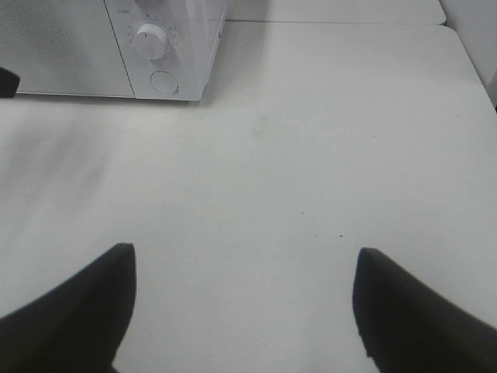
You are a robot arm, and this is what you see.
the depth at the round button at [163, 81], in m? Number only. 0.508
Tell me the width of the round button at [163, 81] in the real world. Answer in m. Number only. 0.035
